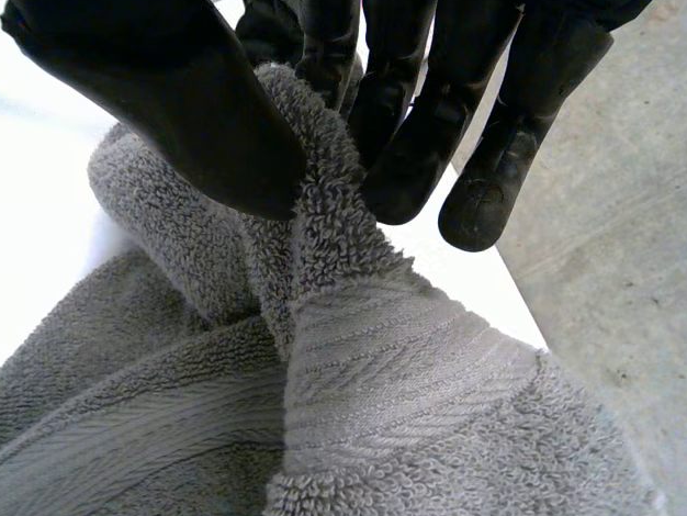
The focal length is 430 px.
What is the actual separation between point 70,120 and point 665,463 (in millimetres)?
858

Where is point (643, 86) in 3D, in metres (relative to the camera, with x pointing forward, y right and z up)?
(0.674, 0.471, 0.270)

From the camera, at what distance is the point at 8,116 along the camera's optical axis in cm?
44.1

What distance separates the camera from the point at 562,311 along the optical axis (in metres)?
0.705

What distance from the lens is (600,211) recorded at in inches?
27.09

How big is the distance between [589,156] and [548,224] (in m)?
0.128

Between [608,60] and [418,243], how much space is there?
0.453 m

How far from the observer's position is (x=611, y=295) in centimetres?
65.7

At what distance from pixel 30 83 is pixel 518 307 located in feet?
2.434

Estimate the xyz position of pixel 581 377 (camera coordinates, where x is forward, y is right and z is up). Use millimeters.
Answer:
(666, 364, -183)

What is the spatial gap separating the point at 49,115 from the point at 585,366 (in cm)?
79.3

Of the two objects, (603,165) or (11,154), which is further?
(603,165)

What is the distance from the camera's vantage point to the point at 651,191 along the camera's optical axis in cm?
64.3

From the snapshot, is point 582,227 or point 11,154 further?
point 582,227

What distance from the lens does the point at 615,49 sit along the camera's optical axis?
0.713 m

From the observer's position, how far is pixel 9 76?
0.463 m

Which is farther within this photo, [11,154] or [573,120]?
[573,120]

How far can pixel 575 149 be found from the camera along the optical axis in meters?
0.733

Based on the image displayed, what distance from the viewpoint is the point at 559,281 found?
716mm

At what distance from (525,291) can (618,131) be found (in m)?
0.297

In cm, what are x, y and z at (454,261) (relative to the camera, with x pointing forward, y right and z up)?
(69.1, 17.7, -0.6)
